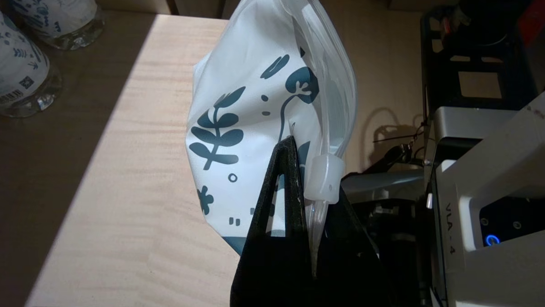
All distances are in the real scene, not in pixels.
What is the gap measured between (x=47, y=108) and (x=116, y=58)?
0.266ft

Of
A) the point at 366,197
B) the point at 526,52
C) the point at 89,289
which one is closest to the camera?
the point at 89,289

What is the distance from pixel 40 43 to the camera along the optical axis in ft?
1.02

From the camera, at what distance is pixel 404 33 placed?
56.45 inches

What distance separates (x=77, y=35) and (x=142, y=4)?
74 mm

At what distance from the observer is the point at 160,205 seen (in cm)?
23.7

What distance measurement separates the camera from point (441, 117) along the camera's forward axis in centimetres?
42.8

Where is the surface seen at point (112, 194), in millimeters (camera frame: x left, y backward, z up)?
(132, -242, -34)

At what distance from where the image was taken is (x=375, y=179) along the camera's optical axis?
790mm

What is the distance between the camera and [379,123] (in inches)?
48.17

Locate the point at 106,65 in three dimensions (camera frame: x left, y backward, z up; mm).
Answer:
(170, -303, 90)

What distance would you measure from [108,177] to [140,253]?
0.07 meters

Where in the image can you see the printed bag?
[248,121]

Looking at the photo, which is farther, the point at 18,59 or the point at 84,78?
the point at 84,78

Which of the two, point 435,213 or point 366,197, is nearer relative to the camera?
point 435,213

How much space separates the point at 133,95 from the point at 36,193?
117 millimetres

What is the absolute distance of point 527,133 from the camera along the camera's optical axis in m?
0.24

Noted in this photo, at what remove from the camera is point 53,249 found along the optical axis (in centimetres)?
22.4
